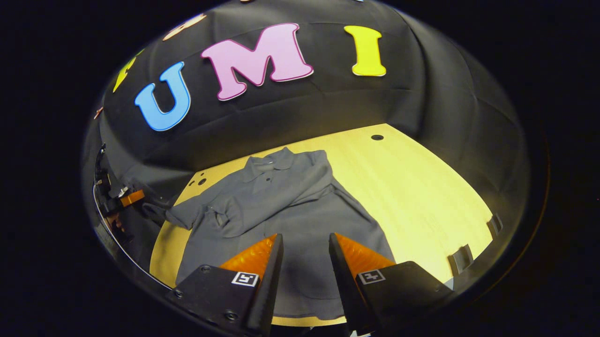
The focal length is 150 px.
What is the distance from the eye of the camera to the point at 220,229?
0.343 m

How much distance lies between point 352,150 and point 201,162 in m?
0.728

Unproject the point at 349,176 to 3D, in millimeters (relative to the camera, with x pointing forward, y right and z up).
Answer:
(416, 141, -15)

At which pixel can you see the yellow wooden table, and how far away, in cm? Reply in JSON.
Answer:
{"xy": [422, 187], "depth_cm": 29.7}

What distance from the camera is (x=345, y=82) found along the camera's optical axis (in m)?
0.464

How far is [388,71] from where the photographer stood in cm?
41.9

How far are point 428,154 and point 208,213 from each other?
0.786 m

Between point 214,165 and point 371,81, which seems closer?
point 371,81

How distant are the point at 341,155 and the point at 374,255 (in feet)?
1.515

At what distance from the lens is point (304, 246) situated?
0.869ft

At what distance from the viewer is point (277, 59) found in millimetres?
361

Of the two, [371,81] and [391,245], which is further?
[371,81]

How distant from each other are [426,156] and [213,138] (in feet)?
2.787

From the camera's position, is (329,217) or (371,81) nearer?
(329,217)

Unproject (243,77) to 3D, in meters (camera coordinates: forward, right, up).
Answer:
(0.392, -0.200, 0.371)

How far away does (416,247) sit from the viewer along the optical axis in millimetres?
188

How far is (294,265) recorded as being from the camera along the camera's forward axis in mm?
231

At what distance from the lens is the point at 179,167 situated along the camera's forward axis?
2.121 ft
